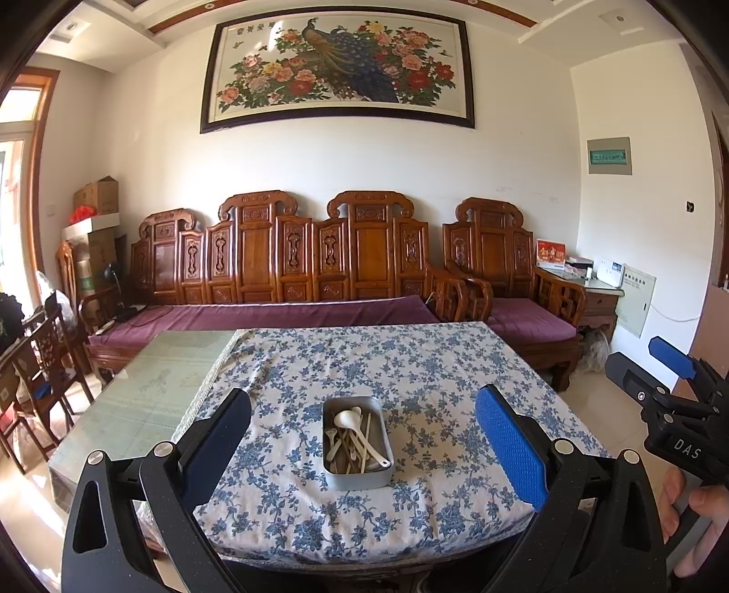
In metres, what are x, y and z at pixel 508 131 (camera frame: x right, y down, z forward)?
(1.018, -1.260, 1.489)

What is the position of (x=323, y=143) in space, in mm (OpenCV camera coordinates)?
(-248, -1023, 1496)

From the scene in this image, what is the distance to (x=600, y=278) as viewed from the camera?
1537 mm

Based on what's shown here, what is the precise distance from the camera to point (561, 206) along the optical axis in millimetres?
1688

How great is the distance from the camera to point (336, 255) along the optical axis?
164.4 centimetres

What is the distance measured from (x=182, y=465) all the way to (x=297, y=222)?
66.05 inches

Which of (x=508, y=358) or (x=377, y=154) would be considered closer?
(x=508, y=358)

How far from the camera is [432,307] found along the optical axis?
153.0cm

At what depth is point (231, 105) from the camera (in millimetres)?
1312

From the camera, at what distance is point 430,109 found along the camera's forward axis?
4.676 feet

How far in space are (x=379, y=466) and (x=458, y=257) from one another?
1.502 metres

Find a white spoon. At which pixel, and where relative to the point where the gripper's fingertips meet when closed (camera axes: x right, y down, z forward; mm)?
(349, 422), offset (-30, 193, 407)

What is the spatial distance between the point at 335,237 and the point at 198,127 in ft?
4.145

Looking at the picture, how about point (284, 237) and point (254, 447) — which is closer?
point (254, 447)

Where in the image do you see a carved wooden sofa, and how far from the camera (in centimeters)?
[292,256], 162.6 centimeters

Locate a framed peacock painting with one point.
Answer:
[337, 69]

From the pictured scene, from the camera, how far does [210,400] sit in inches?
24.64

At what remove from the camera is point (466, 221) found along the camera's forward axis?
1.665 m

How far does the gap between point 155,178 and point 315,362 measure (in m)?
1.840

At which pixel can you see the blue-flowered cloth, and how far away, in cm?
(410, 365), 81.1 cm

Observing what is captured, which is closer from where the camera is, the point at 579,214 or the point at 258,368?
the point at 258,368
